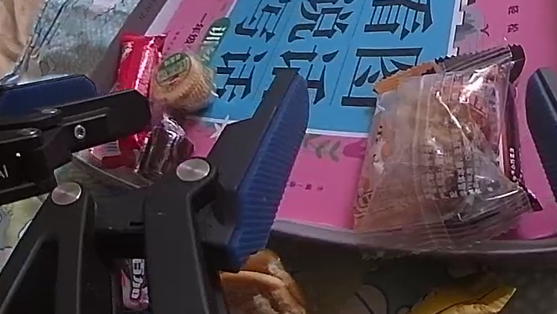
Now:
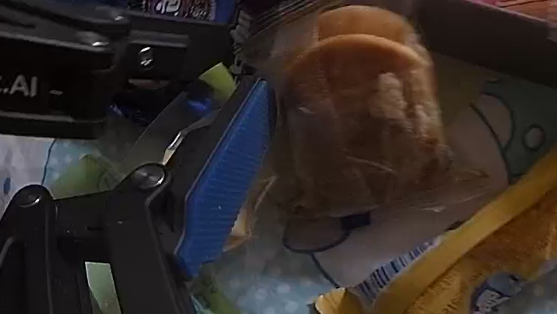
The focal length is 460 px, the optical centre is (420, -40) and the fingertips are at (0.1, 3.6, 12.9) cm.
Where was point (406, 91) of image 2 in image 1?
[273, 305]
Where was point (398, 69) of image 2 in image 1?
[263, 291]
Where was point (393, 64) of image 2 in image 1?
[260, 288]
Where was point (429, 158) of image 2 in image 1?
out of view
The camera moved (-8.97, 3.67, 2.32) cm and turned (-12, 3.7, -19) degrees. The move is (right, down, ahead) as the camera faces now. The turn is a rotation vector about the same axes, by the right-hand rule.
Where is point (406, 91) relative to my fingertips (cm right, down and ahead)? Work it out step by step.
Match in image 1: (273, 305)
Lens distortion: too large to triangulate
Depth by eye ≈ 11.5 cm
Right of the camera = (x − centre x) × depth ÷ focal length = (406 − 420) × 11.5 ÷ 460 = -0.3 cm
Down from the camera = (y − centre y) × depth ÷ focal length = (91 − (-40)) × 11.5 ÷ 460 = 3.3 cm
Offset = (right, down, depth) − fingertips = (-0.3, 3.3, 11.5) − (0.1, 3.6, 12.9) = (-0.4, -0.3, -1.4) cm
Between the fingers? yes
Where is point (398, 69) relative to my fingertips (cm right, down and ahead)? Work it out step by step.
Match in image 1: (263, 291)
Lens distortion: too large to triangulate
Depth by eye ≈ 11.7 cm
Right of the camera = (x − centre x) × depth ÷ focal length = (398 − 420) × 11.7 ÷ 460 = -0.6 cm
Down from the camera = (y − centre y) × depth ÷ focal length = (69 − (-40)) × 11.7 ÷ 460 = 2.8 cm
Offset = (right, down, depth) − fingertips = (-0.6, 2.8, 11.7) − (0.1, 3.6, 12.9) = (-0.7, -0.8, -1.2) cm
Between the fingers? maybe
